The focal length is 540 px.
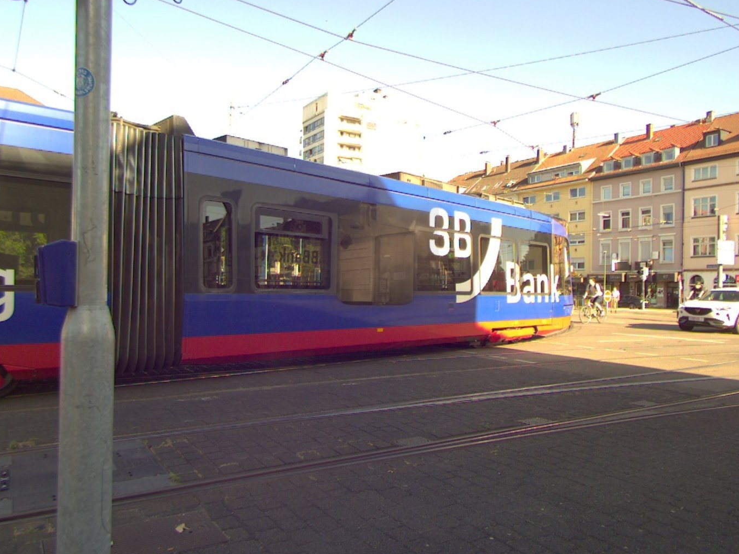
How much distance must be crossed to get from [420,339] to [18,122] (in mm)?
7686

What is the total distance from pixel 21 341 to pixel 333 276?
4.75 metres

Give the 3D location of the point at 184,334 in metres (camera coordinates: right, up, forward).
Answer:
(-2.48, -0.73, 7.00)

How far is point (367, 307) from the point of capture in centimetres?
947

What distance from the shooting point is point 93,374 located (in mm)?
7505

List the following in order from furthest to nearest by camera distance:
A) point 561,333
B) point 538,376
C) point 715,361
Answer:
point 561,333
point 715,361
point 538,376

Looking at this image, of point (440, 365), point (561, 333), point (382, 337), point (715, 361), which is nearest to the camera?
point (440, 365)

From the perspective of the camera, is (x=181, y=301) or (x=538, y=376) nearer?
(x=181, y=301)

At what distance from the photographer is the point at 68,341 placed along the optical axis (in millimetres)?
6000

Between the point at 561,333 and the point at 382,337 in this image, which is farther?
the point at 561,333

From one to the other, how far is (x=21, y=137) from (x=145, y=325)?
2505 millimetres

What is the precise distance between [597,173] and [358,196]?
2443 inches

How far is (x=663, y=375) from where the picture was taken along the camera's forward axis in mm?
8696

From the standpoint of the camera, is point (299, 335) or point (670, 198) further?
point (670, 198)

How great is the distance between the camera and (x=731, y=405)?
677cm

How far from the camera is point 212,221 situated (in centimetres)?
719

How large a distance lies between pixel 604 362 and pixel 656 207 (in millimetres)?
56658

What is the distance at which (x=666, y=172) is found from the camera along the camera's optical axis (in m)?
59.3

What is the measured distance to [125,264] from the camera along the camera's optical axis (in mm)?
6360

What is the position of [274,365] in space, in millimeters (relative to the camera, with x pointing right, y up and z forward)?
(-1568, -1398, 8748)

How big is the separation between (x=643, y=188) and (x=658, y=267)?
29.1 ft

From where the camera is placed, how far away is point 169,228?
6.88 meters

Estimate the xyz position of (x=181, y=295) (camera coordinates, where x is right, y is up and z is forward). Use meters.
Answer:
(-2.55, -0.23, 7.09)
